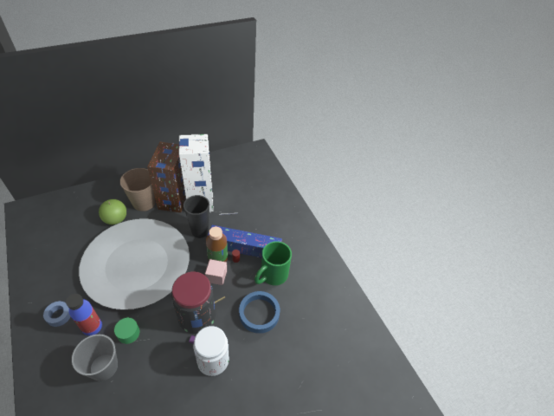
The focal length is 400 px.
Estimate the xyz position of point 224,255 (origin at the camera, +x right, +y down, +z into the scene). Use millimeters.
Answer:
(-131, 118, 1005)

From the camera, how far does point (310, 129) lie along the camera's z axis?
2379 mm

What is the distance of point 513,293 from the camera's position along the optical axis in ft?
5.75

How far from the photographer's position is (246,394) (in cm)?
83.5

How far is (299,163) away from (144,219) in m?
1.24

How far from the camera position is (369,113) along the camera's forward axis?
252.3 cm

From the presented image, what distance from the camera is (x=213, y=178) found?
1.22 m

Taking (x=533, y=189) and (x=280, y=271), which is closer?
(x=280, y=271)

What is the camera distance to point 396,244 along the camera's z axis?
1878 millimetres

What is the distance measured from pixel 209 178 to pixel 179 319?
36.0cm

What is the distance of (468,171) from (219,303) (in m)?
1.81

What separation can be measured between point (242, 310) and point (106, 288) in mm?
332

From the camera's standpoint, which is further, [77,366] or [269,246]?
[269,246]

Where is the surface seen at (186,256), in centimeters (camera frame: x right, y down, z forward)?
(-22.9, 12.4, 101.6)

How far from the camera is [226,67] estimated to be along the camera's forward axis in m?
1.24

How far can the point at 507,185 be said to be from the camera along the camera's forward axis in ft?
7.18

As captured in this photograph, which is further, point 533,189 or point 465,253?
point 533,189

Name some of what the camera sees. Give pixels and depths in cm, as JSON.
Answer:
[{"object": "cup", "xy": [95, 357], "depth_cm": 85.4}, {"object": "jar", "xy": [193, 302], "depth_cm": 81.1}, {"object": "box", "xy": [196, 165], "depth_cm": 99.6}]
